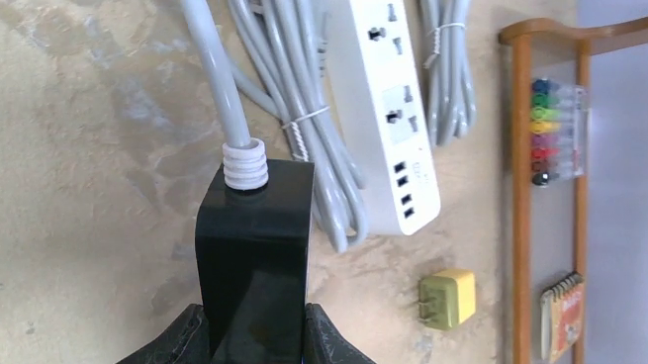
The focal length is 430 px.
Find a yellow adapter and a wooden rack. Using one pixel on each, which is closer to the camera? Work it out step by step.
Yellow adapter: at (446, 299), depth ≈ 33.2 cm
Wooden rack: at (516, 198), depth ≈ 41.1 cm
Depths: 33.2 < 41.1
Closer: yellow adapter
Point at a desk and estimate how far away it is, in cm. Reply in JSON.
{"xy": [4, 198], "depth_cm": 16.6}
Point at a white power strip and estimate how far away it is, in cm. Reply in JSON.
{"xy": [385, 109], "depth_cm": 26.0}
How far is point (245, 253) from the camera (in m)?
0.12
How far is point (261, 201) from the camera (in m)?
0.12
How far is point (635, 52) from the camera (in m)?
0.51
